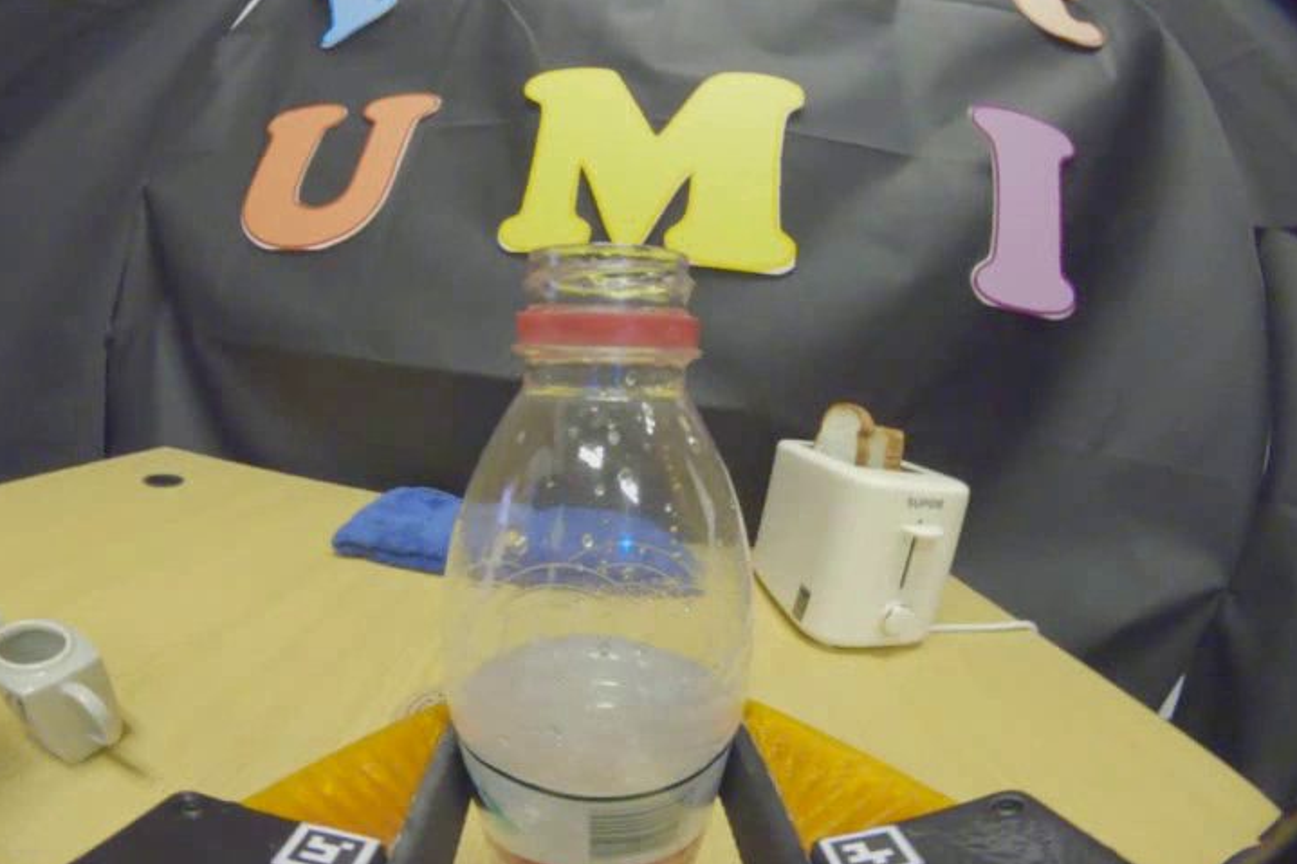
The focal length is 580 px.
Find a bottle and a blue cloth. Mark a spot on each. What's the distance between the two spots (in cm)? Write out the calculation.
Bottle: pixel (601, 545), depth ≈ 9.2 cm
Blue cloth: pixel (401, 527), depth ≈ 51.7 cm
Difference across the image ≈ 20.2 cm
Depth difference = 51.7 - 9.2 = 42.5 cm
Total distance = √(difference across the image² + depth difference²) = √(20.2² + 42.5²) = 47.1 cm
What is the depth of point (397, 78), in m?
0.689
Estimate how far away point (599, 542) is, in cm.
9.2
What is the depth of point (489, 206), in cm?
65.2
